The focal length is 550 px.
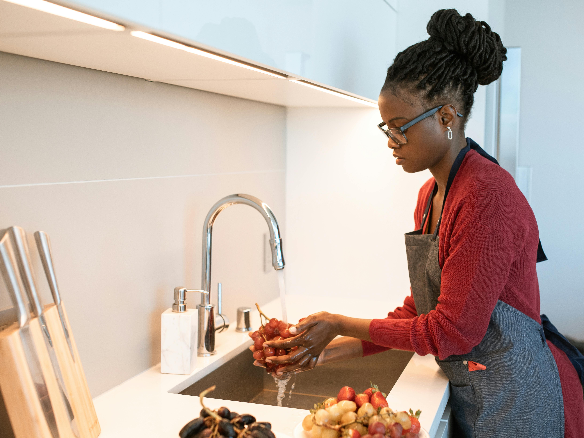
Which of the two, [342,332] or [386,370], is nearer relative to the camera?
[342,332]

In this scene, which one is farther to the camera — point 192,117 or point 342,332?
point 192,117

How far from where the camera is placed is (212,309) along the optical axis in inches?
53.1

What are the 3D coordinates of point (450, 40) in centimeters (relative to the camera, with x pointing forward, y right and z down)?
(119, 34, -38)

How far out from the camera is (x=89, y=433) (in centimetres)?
89

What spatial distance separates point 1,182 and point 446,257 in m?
0.86

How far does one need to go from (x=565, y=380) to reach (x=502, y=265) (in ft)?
1.21

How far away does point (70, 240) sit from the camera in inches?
40.8

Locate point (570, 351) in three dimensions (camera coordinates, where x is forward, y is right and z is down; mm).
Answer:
(1273, 639, 305)

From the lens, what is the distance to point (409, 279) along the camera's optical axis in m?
1.54

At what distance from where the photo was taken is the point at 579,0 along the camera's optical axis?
3540 mm

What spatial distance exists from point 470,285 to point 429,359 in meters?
0.43

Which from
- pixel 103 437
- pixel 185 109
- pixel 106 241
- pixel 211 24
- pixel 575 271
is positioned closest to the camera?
pixel 211 24

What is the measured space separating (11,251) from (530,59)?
11.9ft

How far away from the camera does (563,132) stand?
3.62m

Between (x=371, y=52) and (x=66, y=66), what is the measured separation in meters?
0.88

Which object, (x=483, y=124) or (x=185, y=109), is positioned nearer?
(x=185, y=109)

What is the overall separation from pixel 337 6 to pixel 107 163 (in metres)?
0.64

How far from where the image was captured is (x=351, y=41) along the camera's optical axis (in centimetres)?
141

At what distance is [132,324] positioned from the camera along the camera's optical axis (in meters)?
1.22

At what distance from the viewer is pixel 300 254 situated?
2.05 meters

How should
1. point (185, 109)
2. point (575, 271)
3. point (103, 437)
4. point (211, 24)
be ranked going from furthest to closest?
point (575, 271)
point (185, 109)
point (103, 437)
point (211, 24)

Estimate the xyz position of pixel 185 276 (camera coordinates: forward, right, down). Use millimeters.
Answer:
(1432, -277, 148)
